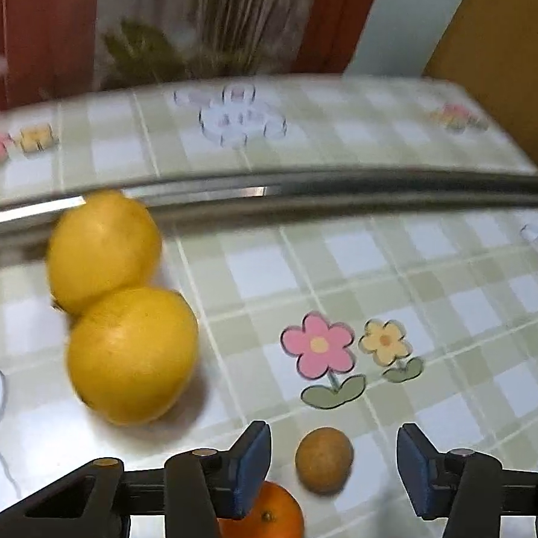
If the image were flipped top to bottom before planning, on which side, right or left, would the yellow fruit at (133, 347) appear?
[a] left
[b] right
[a] left
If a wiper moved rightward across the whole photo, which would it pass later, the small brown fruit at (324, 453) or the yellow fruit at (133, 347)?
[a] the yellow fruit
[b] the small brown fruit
[b] the small brown fruit
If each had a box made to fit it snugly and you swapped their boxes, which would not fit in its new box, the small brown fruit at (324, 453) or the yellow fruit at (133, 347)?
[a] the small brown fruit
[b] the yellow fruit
[b] the yellow fruit
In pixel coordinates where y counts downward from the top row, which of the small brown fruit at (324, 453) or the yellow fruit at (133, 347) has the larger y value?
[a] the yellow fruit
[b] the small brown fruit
[b] the small brown fruit
